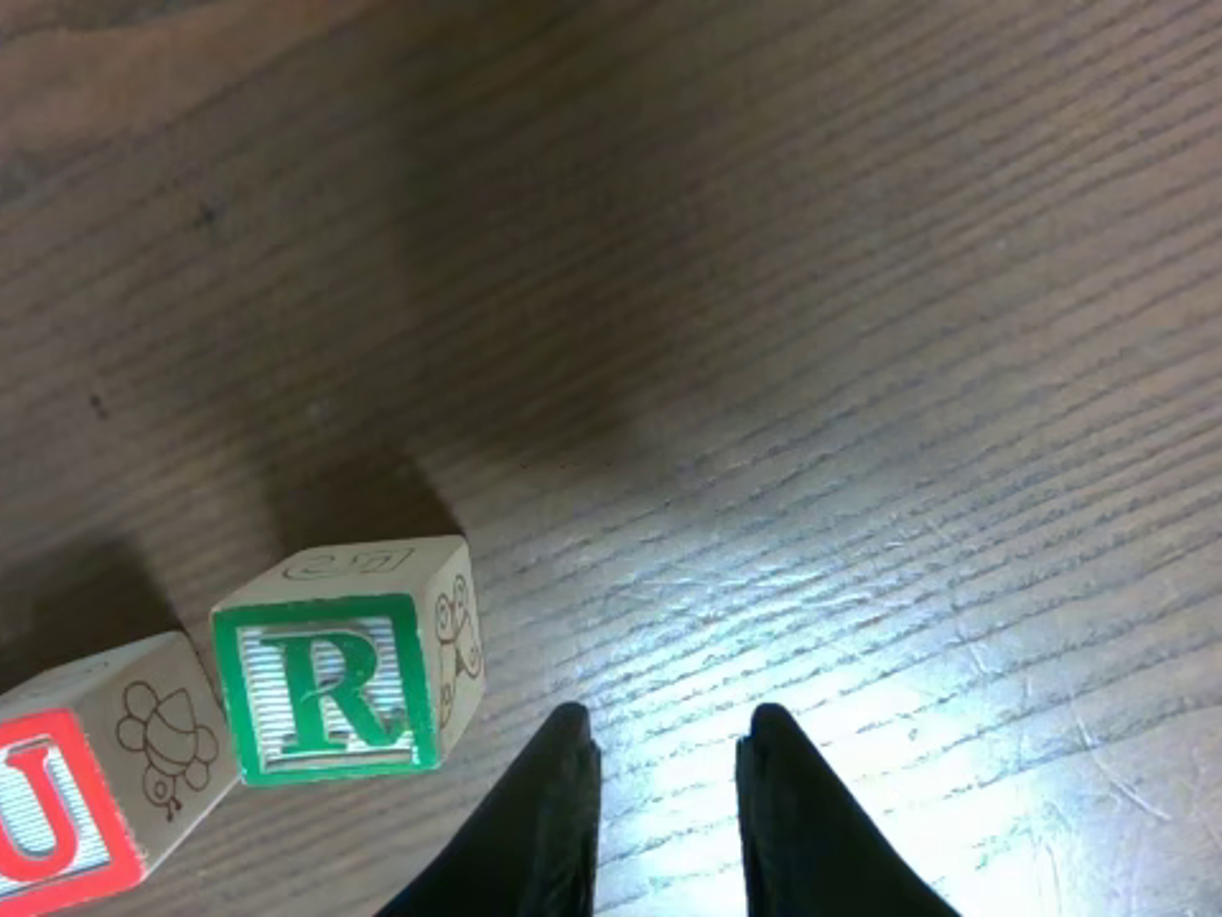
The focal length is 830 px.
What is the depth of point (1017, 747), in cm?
15.1
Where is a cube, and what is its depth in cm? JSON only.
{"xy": [344, 635], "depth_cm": 11.4}
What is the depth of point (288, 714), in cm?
11.7
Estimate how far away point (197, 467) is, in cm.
14.3
